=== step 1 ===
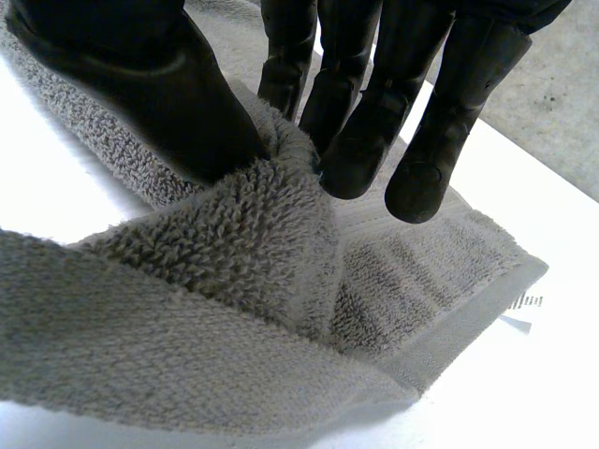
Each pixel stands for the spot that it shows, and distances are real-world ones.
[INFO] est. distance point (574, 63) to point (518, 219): 0.306m
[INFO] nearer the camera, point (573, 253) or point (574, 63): point (573, 253)
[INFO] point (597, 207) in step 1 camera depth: 0.516m
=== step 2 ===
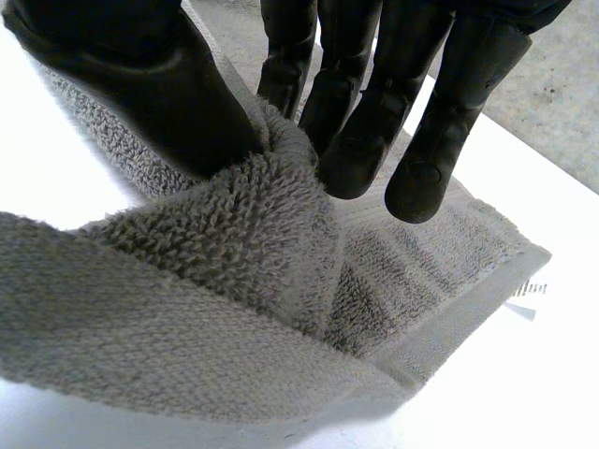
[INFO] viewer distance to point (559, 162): 0.549m
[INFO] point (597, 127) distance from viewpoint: 0.512m
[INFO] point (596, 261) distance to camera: 0.346m
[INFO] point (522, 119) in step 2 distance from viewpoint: 0.566m
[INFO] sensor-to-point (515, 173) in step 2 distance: 0.452m
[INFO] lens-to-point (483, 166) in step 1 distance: 0.443m
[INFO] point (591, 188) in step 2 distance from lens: 0.535m
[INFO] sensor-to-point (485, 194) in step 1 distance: 0.387m
